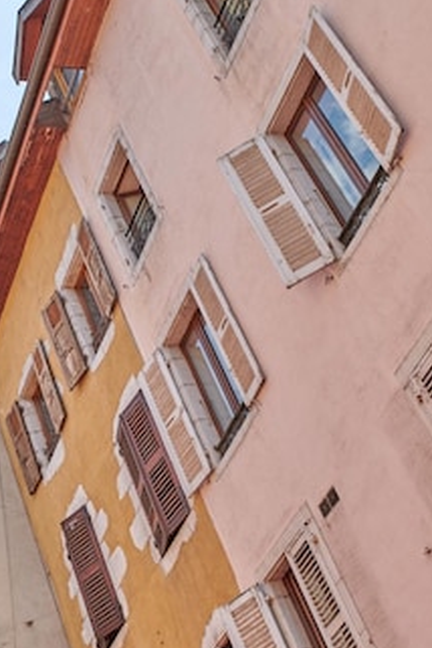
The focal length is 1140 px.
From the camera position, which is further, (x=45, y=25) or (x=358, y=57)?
(x=45, y=25)

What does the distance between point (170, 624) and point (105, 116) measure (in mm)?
5687

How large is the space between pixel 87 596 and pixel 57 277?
3932 mm

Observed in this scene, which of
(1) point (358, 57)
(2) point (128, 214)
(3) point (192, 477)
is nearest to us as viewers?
(1) point (358, 57)

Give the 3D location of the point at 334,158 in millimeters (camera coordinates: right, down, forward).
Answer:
(1000, -1404, 9710)

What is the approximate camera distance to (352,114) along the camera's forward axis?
892cm

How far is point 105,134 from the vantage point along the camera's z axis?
1305 cm

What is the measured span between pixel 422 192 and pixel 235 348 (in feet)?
9.16

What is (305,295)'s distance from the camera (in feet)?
31.6

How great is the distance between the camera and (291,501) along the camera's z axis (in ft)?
32.1

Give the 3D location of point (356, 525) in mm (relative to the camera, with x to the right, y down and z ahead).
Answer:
(1097, 1581, 8973)

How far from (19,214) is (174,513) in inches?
207

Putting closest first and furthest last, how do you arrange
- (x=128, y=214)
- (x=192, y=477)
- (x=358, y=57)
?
(x=358, y=57) → (x=192, y=477) → (x=128, y=214)

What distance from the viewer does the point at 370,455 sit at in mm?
8810

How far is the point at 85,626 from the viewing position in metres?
13.8

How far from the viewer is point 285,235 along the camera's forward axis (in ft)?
31.1

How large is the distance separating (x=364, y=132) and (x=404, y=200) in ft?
2.15

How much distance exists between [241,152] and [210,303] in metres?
1.59

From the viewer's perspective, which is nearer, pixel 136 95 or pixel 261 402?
pixel 261 402

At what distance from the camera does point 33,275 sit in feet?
49.3

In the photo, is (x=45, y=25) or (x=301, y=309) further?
(x=45, y=25)

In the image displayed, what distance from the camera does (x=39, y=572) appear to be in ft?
49.5

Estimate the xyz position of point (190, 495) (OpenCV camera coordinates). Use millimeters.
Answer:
(-249, 1684, 11202)
